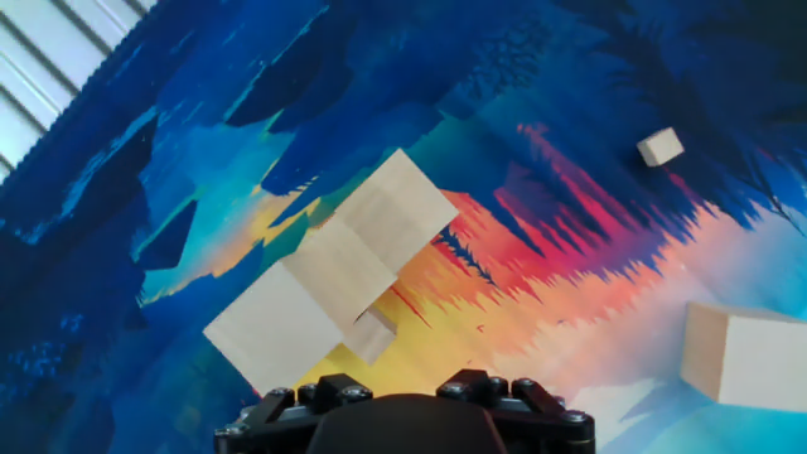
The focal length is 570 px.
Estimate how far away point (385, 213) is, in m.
0.406
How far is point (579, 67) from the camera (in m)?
0.466
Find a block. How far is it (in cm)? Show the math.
Pixel: (396, 212)
Edge pixels: (365, 181), (428, 244)
Apparent span = sqrt((428 - 365)^2 + (244 - 181)^2) = 89 px
Real span: about 6.3 cm
Depth = focal length * real span / apparent span = 570 * 6.3 / 89 = 40.3 cm
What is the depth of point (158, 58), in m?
0.453
